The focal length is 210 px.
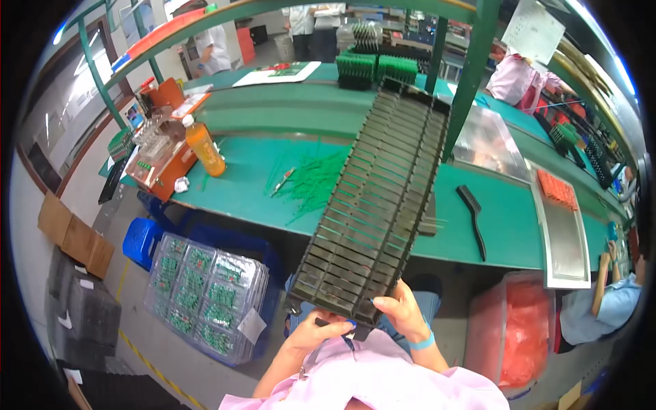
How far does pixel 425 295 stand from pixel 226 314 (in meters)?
0.688

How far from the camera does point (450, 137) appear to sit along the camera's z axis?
0.488m

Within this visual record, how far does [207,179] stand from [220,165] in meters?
0.068

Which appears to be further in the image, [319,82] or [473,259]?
[319,82]

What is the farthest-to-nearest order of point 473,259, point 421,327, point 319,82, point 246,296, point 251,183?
1. point 319,82
2. point 246,296
3. point 251,183
4. point 473,259
5. point 421,327

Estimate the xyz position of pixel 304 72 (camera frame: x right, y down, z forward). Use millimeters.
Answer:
(-148, -726, 969)

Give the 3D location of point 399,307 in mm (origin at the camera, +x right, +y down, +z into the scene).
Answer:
(93, 138, 252)

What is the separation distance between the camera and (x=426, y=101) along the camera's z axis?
0.350m

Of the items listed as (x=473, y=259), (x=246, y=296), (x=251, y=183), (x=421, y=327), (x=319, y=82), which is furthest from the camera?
(x=319, y=82)

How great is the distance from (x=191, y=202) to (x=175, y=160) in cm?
16.0

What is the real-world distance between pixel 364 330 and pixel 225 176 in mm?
565

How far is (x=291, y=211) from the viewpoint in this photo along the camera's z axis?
516 mm

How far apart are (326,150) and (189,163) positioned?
0.479m

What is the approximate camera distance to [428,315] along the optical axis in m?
0.559

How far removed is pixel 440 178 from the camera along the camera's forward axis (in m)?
0.516

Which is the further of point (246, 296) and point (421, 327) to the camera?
point (246, 296)

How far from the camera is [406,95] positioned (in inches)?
13.76

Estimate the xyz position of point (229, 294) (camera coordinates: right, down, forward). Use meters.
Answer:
(-0.364, 0.317, 0.637)

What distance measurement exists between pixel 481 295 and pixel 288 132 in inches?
45.68

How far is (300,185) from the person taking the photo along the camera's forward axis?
1.800ft

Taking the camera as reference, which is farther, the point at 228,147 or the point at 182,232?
the point at 182,232

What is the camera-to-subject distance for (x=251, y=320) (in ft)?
2.023

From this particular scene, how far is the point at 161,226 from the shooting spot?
1020 mm
